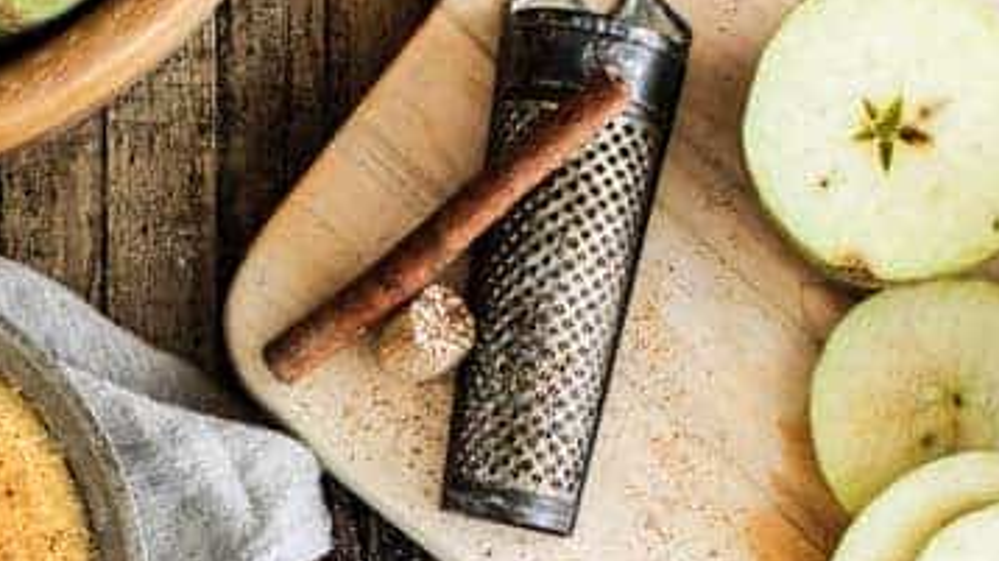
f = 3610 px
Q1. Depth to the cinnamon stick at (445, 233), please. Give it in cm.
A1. 88.4 centimeters

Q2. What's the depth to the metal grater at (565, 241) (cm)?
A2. 89.5 centimeters

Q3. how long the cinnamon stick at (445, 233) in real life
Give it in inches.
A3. 4.4 inches

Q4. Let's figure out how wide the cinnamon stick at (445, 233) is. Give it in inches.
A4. 0.4 inches

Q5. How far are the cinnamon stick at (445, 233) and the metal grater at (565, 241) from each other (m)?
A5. 0.032 meters

